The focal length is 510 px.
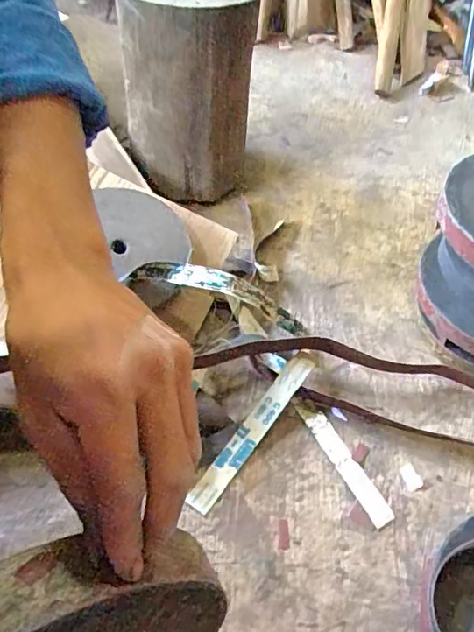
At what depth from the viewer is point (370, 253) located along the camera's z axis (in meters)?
0.833

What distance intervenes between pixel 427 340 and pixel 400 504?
242 millimetres

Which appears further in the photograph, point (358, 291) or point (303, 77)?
point (303, 77)

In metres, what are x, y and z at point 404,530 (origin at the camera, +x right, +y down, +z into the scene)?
(0.187, 0.239, 0.563)

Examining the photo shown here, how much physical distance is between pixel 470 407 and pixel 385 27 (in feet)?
3.297

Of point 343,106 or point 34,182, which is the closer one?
point 34,182

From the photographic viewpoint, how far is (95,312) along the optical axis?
0.217 metres

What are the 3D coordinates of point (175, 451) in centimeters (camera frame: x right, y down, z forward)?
(-2.4, 5.4, 20.5)

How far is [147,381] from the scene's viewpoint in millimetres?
197

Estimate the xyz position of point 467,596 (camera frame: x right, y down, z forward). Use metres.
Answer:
(0.223, 0.272, 0.487)

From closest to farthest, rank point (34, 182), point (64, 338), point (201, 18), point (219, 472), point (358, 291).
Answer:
point (64, 338) < point (34, 182) < point (219, 472) < point (201, 18) < point (358, 291)

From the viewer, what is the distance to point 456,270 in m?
0.590

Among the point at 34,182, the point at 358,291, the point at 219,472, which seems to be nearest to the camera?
the point at 34,182

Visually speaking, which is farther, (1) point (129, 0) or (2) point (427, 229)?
(2) point (427, 229)

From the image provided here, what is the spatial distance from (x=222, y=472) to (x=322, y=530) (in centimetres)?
12.9

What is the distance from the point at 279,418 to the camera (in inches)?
25.39

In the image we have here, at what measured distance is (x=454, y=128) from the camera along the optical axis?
1049 millimetres

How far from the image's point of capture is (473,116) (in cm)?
105.2

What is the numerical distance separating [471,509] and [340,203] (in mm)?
549

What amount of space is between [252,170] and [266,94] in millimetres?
255

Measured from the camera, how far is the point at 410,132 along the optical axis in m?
1.047

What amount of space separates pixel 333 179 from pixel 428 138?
0.244m

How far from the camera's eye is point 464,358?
2.161 ft
